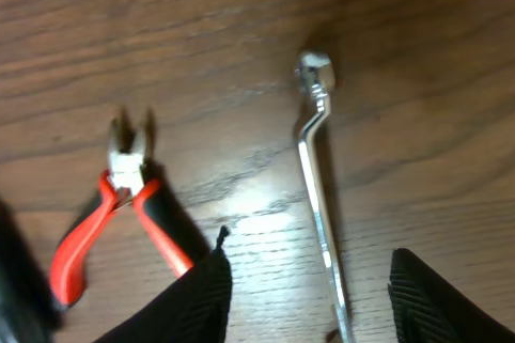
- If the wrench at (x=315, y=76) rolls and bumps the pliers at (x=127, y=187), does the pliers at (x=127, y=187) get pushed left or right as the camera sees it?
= left
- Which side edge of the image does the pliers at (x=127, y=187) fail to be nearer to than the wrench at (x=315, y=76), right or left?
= right
